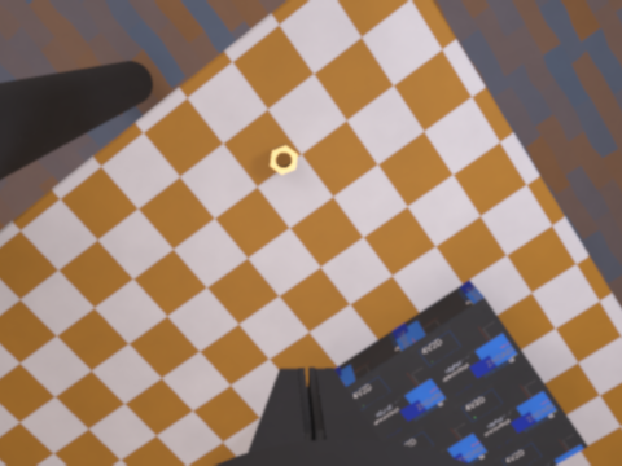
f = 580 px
d(the nut at (283,167), the box at (460,388)) (metres): 0.232
distance from camera to the nut at (283,167) (metres): 0.441
the box at (460,388) distance to camera (metres): 0.483
depth to the spot at (447,452) (metres): 0.502
